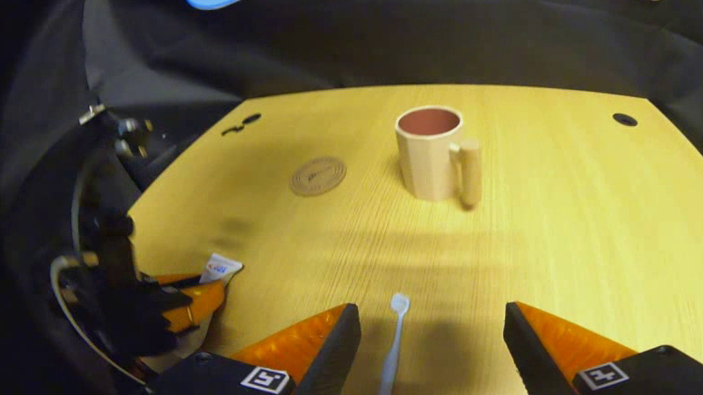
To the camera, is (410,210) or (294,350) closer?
(294,350)

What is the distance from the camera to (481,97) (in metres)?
0.51

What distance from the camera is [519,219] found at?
280 mm

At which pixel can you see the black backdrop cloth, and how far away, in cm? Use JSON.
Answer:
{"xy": [426, 34], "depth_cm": 48.1}

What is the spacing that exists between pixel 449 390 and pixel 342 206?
0.27 meters

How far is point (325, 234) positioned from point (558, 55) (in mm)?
576

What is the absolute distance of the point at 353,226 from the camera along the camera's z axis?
340 millimetres

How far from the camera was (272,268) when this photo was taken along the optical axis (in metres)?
0.32

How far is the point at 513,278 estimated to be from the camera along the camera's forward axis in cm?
23.2

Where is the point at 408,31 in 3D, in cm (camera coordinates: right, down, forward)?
(9.3, -37.3, 48.5)

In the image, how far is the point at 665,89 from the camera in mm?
325

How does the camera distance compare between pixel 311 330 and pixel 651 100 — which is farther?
pixel 651 100

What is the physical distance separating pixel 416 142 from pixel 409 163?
0.04 m

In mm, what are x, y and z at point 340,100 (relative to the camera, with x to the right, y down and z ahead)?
(-35, -253, 648)

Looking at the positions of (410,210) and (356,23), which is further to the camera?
(356,23)

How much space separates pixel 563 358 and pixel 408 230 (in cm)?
24.6

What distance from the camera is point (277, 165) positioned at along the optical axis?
490 mm

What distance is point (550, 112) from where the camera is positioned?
424 mm
